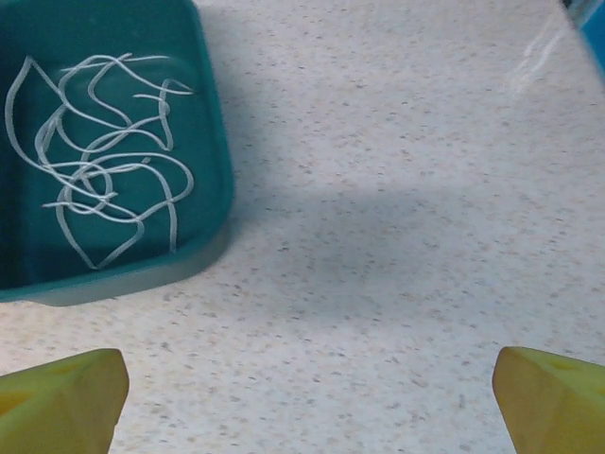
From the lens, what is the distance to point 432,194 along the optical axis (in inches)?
11.63

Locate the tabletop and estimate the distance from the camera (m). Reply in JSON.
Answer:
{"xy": [407, 217], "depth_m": 0.285}

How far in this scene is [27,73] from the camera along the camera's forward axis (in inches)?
11.65

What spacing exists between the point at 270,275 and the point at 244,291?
2.1cm

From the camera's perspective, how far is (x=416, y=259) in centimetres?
27.0

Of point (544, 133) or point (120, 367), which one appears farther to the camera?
point (544, 133)

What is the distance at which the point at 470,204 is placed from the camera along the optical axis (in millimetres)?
293

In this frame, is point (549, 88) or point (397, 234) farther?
point (549, 88)

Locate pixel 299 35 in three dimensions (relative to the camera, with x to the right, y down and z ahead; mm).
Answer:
(-5, -195, 368)

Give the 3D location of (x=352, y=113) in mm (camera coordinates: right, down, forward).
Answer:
(43, -103, 327)

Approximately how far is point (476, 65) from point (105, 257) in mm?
374

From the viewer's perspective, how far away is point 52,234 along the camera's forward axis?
0.855 feet

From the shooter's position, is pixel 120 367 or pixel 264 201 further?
pixel 264 201

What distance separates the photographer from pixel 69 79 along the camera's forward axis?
0.317 m

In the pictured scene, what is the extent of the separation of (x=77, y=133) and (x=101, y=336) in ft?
0.552

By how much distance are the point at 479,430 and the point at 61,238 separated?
0.999 ft

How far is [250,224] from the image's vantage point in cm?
27.6

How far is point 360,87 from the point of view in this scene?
34.2 centimetres
